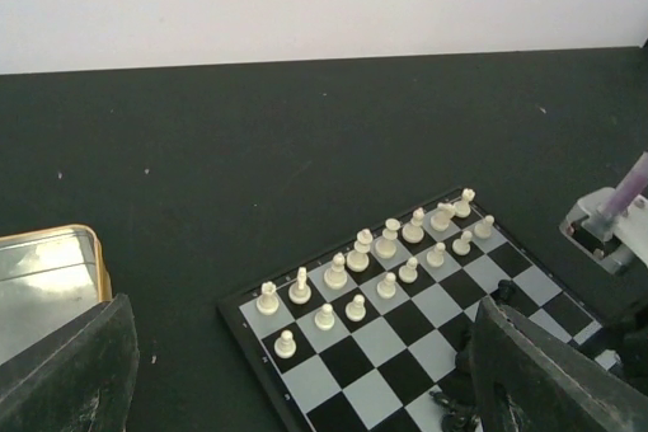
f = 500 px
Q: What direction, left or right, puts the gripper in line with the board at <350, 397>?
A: Right
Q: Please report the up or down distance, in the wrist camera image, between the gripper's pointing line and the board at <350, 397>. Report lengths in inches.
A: Down by 9.2 inches
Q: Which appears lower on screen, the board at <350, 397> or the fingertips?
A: The board at <350, 397>
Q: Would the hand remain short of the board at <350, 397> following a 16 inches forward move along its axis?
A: No
